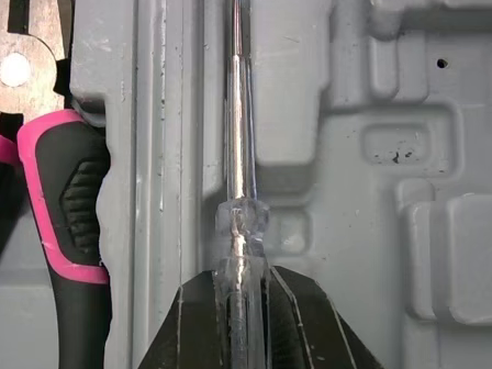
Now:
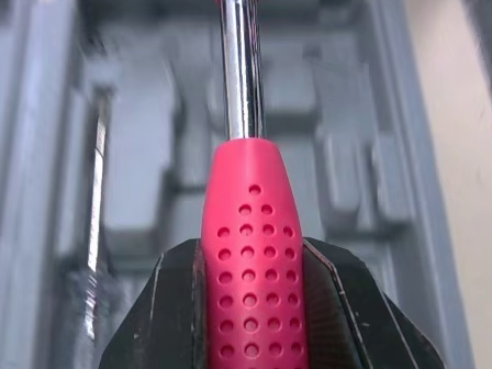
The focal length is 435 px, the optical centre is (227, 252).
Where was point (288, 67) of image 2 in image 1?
out of view
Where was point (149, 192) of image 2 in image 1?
[305, 117]
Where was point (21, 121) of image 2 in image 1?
[147, 30]
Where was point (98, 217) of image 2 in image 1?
[245, 148]
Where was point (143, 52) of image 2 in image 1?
out of view
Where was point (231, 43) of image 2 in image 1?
out of view
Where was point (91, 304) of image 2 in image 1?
[242, 248]
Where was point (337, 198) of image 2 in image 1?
out of view
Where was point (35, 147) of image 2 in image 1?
[169, 64]
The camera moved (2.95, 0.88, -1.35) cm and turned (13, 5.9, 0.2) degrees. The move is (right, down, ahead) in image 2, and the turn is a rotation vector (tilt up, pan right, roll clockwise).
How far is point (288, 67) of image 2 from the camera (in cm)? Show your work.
Match in image 1: out of view, so can't triangulate
Estimated depth ≈ 13.5 cm
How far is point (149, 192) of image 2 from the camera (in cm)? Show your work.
Match in image 1: (305, 117)
Lens distortion: small
Without the rotation = (305, 117) rotated by (-13, -5.9, -0.2) degrees = (257, 221)
Parallax in x = 257 - 149 = 108 px
Pixels from centre = 257 - 227 = 30 px
Depth = (focal length × move right - pixels from centre × move ahead) / parallax = (435 × 2.95 - 30 × (-1.35)) / 108 = (1283.25 - (-40.5)) / 108 = 1323.75 / 108 = 12.3 cm
